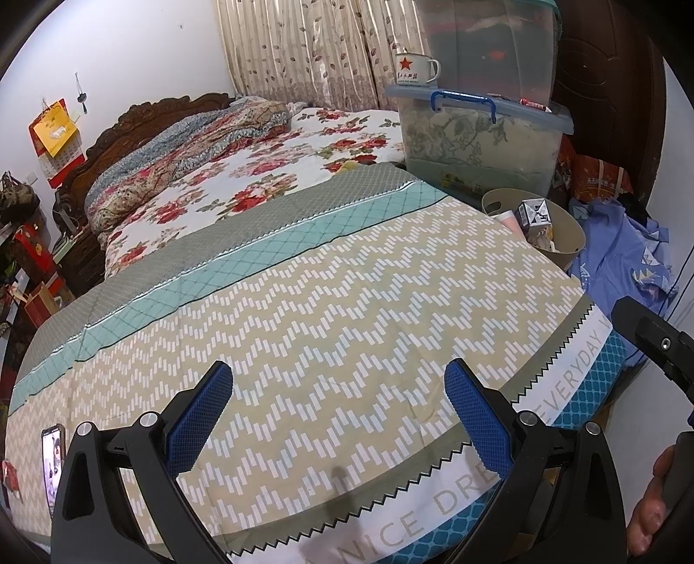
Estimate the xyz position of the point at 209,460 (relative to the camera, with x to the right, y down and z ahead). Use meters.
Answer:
(-0.114, 0.148, 0.177)

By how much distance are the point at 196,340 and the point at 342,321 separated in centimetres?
17.0

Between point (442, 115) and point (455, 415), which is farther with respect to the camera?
point (442, 115)

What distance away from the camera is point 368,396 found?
0.690 ft

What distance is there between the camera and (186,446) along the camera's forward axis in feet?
0.202

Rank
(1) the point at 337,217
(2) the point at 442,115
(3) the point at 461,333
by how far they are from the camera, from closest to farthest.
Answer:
(3) the point at 461,333 → (1) the point at 337,217 → (2) the point at 442,115

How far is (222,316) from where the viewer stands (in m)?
0.297

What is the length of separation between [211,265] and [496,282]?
39.8cm

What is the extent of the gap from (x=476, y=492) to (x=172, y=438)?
0.661ft

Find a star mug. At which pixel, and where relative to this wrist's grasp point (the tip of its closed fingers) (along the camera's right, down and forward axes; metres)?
(412, 69), offset (0.174, -0.568, 0.326)

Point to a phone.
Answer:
(52, 460)

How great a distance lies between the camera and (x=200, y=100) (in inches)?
64.30

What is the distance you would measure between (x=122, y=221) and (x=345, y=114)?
4.444 ft

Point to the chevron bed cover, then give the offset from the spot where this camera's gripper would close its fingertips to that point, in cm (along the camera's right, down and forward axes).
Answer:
[347,303], offset (0.8, -2.2, 15.5)

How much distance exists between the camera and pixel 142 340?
0.283m

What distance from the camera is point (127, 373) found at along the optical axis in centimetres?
24.4

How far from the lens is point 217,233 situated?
463 millimetres

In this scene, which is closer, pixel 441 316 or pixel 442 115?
pixel 441 316

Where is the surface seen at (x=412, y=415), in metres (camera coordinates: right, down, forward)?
(0.059, 0.100, 0.193)

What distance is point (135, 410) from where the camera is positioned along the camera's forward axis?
0.209 metres
